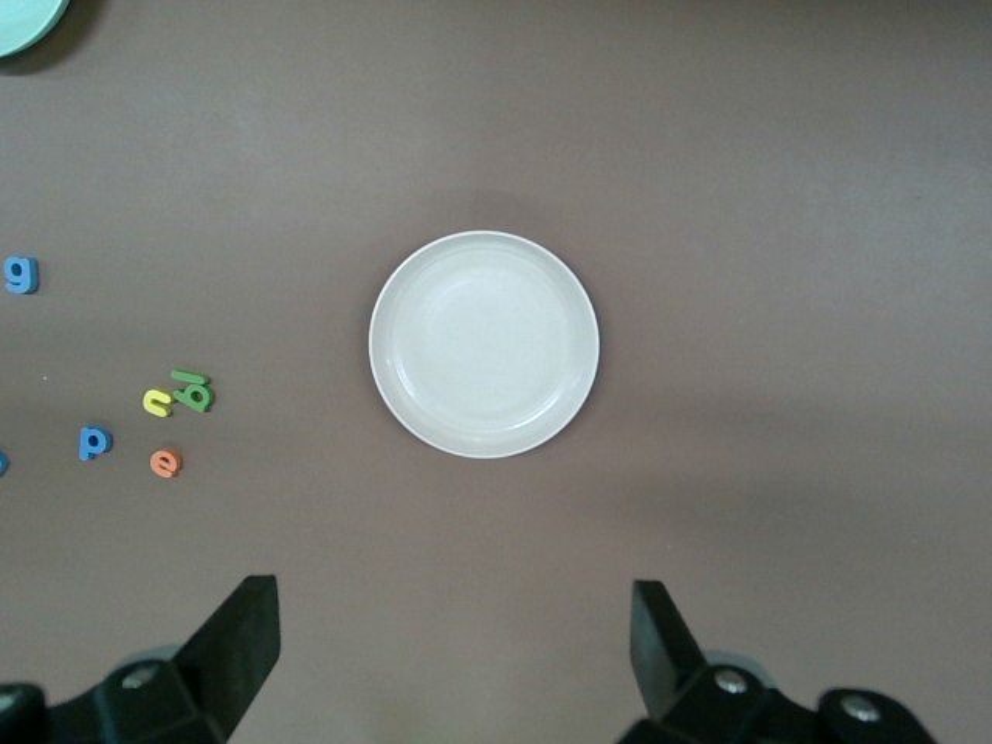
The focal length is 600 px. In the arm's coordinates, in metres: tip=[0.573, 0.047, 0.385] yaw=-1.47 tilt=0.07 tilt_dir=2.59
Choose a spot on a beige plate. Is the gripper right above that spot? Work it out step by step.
Beige plate: at (484, 346)
Going straight down, the gripper lands at: (502, 367)
Offset right in the picture ≈ -0.016 m
Offset up in the picture ≈ 0.020 m
Picture right, in the arm's axes = (cos(yaw), sin(yaw)) = (cos(-1.47), sin(-1.47)) = (0.101, -0.995)
Picture up, in the arm's axes = (-sin(yaw), cos(yaw)) = (0.995, 0.101)
Move = offset right * picture right + offset up * picture up = -0.016 * (0.101, -0.995) + 0.020 * (0.995, 0.101) = (0.018, 0.018) m
New position = tip + move = (0.573, 0.047) + (0.018, 0.018) = (0.591, 0.065) m
Length of the move = sqrt(0.018^2 + 0.018^2) = 0.025 m
Lined up (within 0.02 m)? 0.025 >= 0.02, so no
